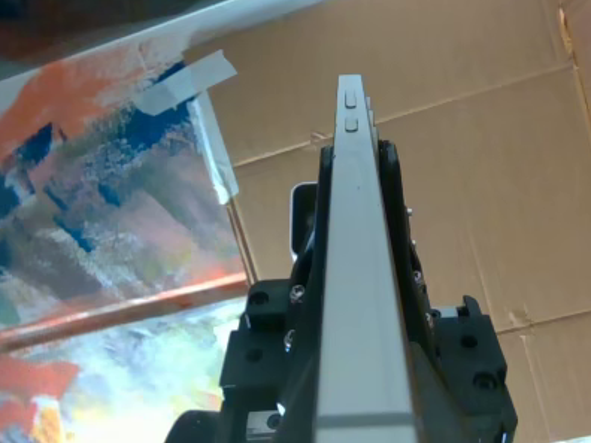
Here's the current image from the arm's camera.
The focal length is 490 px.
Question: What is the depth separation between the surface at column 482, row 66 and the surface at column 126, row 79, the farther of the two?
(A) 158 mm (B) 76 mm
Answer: (A) 158 mm

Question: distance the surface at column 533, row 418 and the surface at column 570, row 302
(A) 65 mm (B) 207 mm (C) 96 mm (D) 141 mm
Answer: (B) 207 mm

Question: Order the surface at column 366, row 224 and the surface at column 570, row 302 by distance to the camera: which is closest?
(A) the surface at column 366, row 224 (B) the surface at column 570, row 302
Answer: (A) the surface at column 366, row 224

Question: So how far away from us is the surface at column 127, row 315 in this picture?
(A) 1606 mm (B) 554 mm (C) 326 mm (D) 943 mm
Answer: (D) 943 mm

